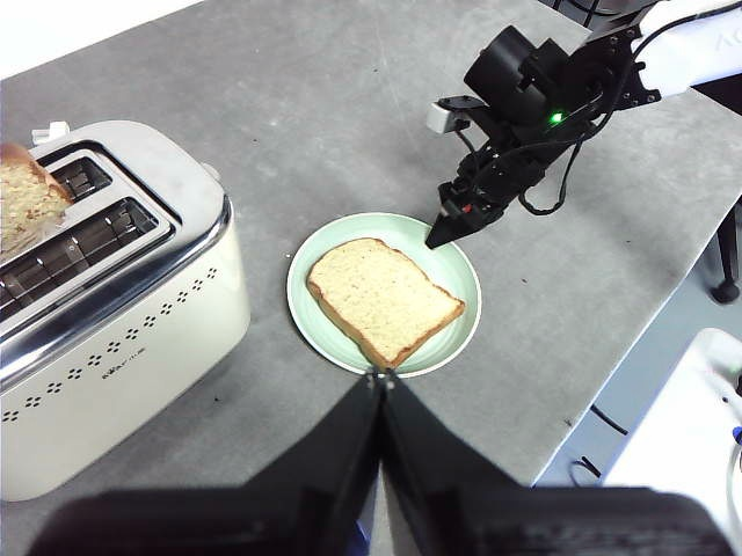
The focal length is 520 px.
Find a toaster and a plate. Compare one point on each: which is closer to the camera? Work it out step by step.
Toaster: at (124, 306), depth ≈ 32.6 cm
Plate: at (446, 265), depth ≈ 56.7 cm
Compare the depths: 32.6 < 56.7
Answer: toaster
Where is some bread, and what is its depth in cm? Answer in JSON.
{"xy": [366, 284], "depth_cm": 55.1}
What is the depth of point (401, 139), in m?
0.694
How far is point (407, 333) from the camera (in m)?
0.521
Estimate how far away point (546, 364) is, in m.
0.532
